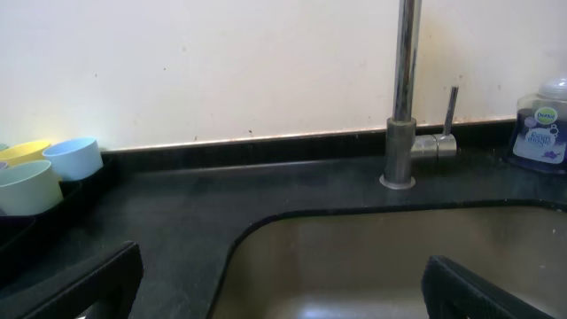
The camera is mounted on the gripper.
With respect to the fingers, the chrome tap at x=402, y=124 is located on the right.
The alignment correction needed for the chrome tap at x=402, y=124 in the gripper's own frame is 0.152 metres to the right and 0.060 metres down.
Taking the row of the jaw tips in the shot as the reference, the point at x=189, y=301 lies below it.
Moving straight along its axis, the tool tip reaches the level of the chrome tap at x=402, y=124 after 0.291 metres.
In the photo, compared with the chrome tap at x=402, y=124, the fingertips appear lower.
